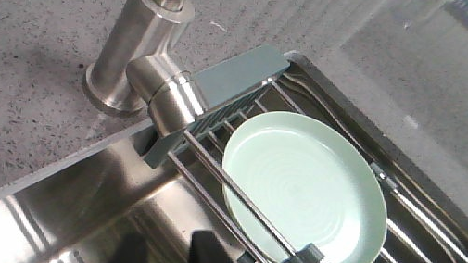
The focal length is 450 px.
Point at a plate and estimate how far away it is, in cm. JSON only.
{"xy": [304, 176], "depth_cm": 49.3}
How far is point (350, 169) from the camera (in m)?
0.506
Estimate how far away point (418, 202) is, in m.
0.531
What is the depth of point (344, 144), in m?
0.511
